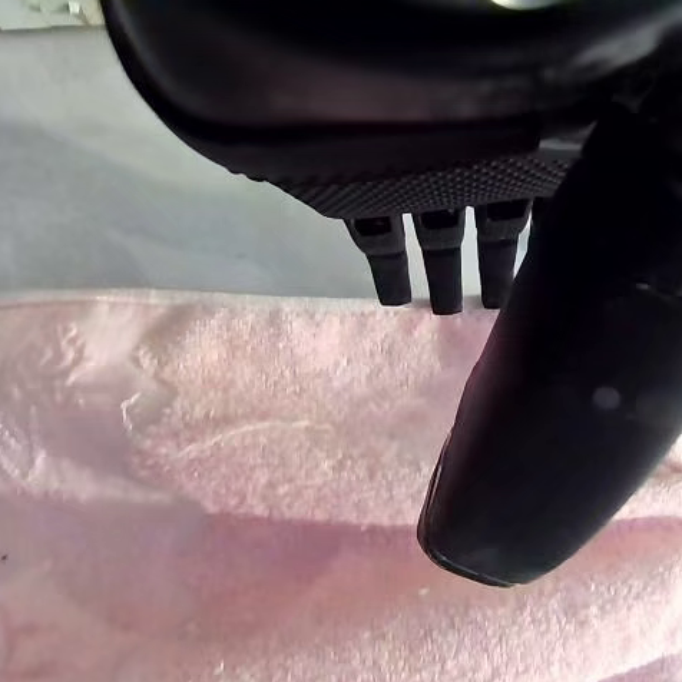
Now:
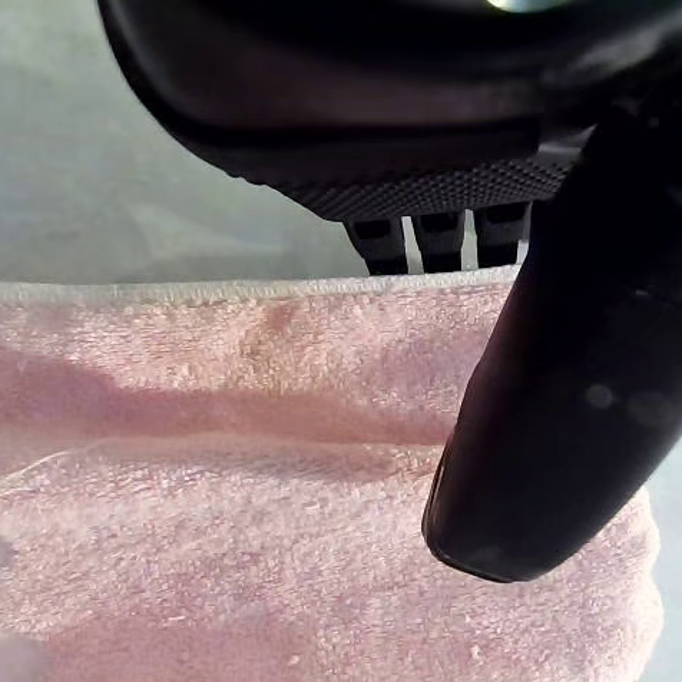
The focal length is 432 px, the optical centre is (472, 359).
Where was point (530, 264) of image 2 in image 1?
on the gripper
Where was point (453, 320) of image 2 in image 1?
hidden
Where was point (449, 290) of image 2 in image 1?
hidden
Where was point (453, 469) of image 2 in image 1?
on the gripper
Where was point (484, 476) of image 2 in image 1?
on the gripper
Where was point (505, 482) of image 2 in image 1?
on the gripper
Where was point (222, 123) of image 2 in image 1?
on the gripper
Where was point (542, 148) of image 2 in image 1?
on the gripper
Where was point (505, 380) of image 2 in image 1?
on the gripper
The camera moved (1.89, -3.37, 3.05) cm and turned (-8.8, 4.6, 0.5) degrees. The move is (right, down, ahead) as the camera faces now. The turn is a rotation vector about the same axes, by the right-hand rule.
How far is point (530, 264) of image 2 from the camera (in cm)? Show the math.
In image 1: it moves with the camera, so can't triangulate
Depth ≈ 5.4 cm
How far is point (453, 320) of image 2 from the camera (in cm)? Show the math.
In image 1: hidden, so can't triangulate
Depth ≈ 15.1 cm
